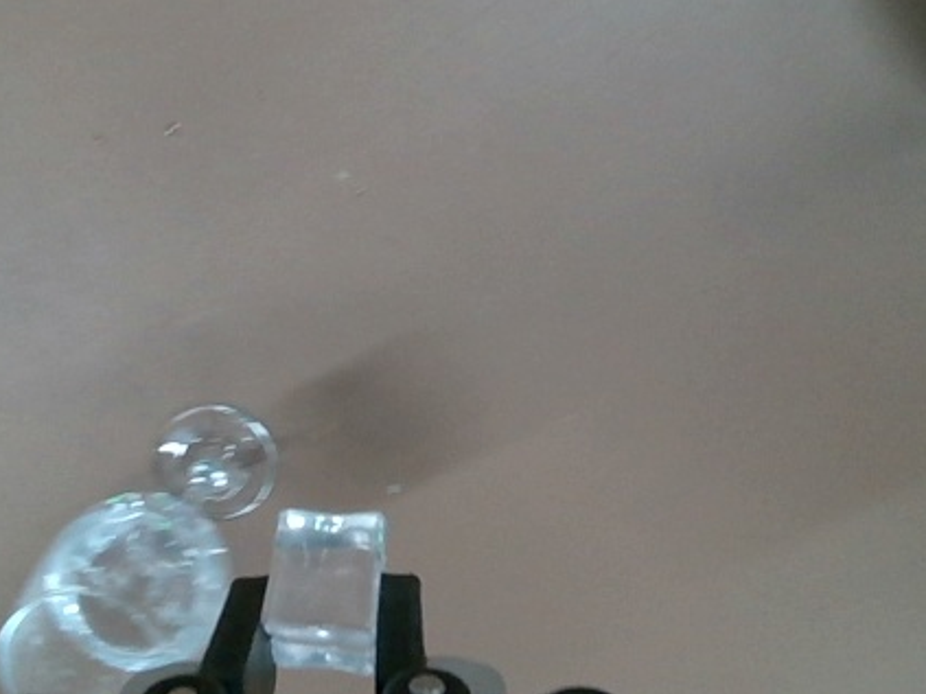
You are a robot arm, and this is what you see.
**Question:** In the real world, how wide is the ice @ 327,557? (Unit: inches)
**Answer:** 0.8 in.

